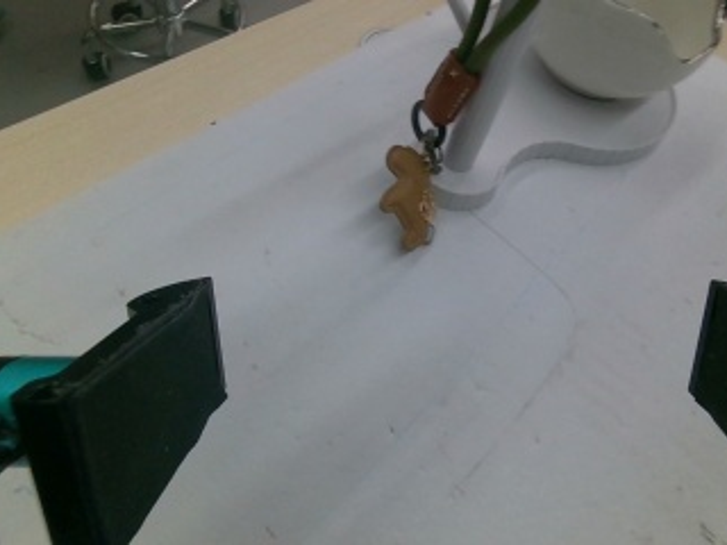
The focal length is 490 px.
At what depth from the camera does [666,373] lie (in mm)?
256

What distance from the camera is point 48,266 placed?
25.2 centimetres

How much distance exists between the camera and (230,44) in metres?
0.38

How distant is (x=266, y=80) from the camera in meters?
0.36

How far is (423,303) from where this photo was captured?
262 millimetres

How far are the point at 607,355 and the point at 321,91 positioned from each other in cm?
24.3

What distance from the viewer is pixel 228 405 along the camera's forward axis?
0.23 metres

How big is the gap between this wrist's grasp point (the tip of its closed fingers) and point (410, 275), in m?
0.16

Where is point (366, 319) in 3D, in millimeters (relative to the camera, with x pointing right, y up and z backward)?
(2, -24, -255)

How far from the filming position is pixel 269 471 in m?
0.21

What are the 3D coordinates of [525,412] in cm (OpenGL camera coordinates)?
(8.1, -6.9, -23.8)

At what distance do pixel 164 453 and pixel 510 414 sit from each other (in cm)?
19.5

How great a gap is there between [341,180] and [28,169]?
0.18 metres

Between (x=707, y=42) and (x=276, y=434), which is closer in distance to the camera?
(x=276, y=434)

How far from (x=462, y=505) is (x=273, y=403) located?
9.6cm

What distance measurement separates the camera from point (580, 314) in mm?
269

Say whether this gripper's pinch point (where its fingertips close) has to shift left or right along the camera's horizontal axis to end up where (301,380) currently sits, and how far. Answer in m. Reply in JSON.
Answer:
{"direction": "left", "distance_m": 0.049}

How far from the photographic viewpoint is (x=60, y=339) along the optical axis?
235 millimetres

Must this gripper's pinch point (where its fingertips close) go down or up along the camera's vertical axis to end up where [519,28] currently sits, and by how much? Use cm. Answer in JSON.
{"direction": "up", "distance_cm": 11.8}

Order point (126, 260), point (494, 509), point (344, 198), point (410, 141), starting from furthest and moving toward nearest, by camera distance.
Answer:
1. point (410, 141)
2. point (344, 198)
3. point (126, 260)
4. point (494, 509)

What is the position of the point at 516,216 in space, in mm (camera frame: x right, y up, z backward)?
(95, 34, -299)

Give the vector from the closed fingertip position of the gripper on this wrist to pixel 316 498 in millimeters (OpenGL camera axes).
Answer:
(-39, -89, -99)

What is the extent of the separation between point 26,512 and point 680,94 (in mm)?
493

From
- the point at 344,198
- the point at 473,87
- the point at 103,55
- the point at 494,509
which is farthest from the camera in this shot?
the point at 103,55

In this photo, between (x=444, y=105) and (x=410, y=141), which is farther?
(x=410, y=141)

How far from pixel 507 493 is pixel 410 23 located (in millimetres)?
337

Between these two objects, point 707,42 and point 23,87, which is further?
point 23,87
